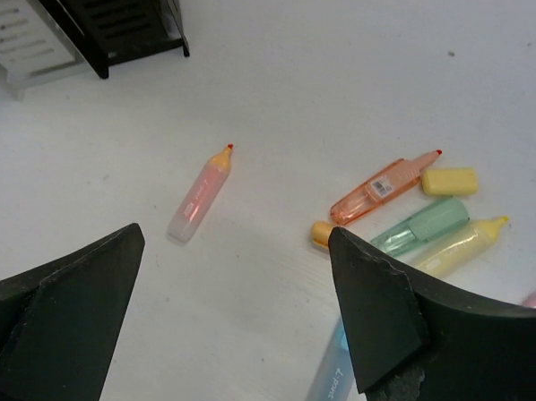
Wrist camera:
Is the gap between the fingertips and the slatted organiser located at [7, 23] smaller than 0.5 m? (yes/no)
yes
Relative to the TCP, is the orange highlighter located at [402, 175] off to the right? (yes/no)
yes
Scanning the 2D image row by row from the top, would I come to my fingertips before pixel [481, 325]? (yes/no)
yes
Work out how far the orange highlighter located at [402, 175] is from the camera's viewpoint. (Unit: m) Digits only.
0.304
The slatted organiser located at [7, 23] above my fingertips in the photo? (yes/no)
yes
